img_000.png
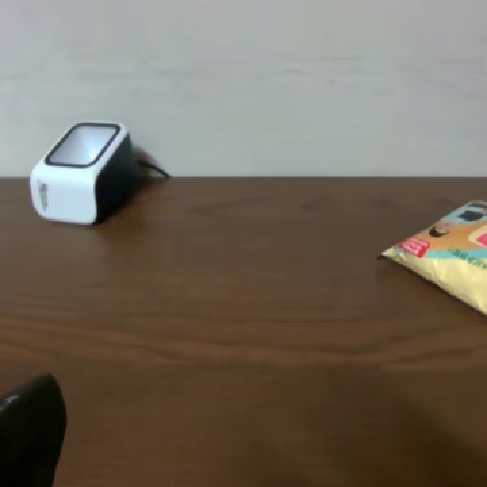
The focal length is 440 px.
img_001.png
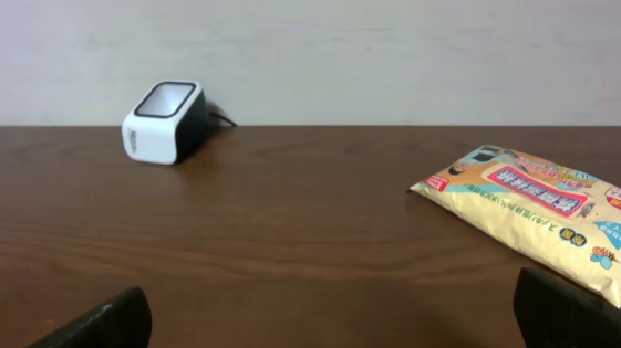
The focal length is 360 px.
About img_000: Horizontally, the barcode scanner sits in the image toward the left.
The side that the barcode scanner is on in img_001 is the left.
